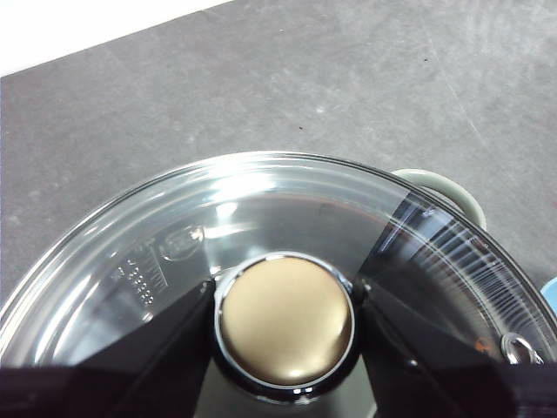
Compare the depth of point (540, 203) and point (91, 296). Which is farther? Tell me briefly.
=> Point (540, 203) sits farther back.
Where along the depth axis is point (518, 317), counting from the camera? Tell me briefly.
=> 17.6 cm, roughly.
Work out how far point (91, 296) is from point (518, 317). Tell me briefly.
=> That's roughly 19.5 cm.
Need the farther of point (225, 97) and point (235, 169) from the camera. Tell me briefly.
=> I think point (225, 97).
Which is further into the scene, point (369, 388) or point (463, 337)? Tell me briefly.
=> Point (463, 337), it's more distant.
